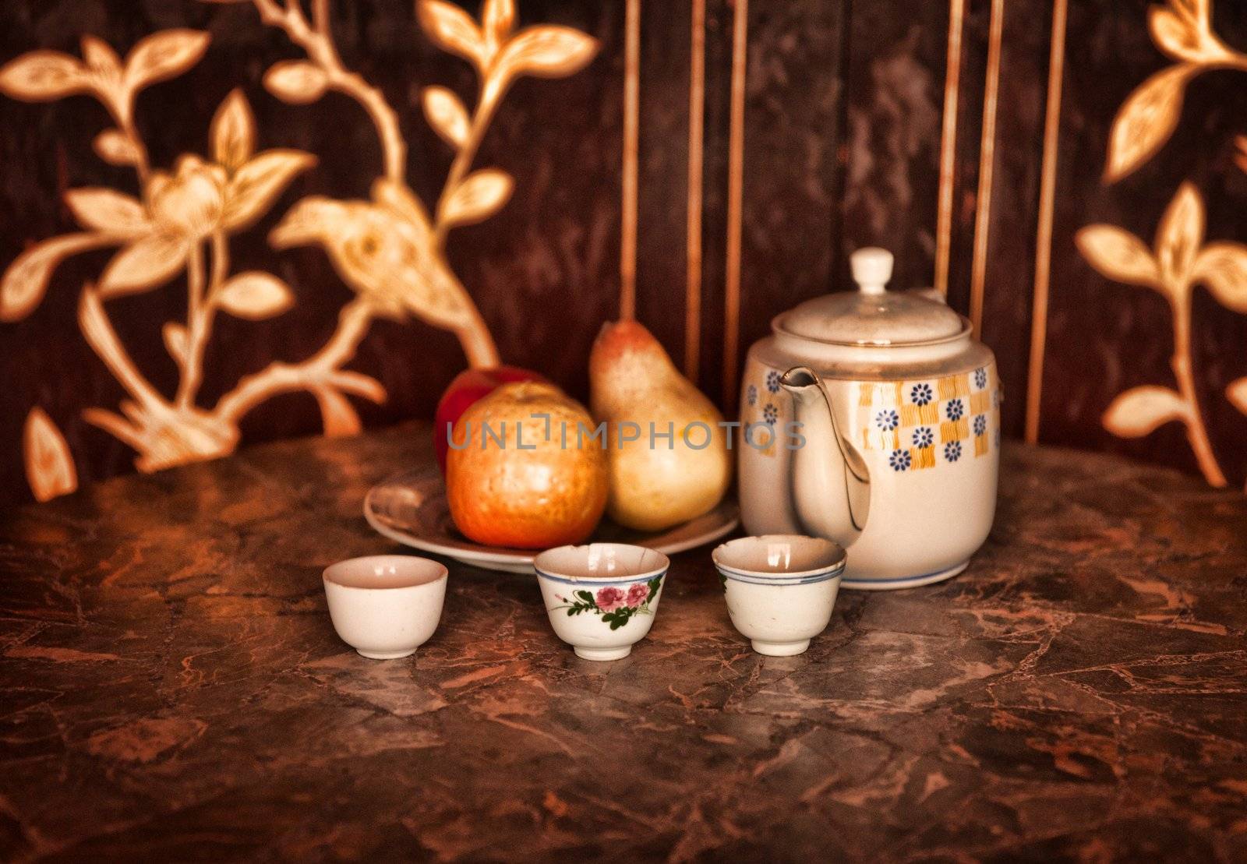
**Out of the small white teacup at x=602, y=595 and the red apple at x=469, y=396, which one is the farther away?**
The red apple

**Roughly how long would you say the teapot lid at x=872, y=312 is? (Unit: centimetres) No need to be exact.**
About 9 centimeters

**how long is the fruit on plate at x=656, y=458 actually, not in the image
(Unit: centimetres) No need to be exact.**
About 11 centimeters

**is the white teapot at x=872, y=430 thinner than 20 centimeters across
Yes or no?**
Yes

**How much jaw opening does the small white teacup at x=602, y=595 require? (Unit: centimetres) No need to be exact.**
About 5 centimeters

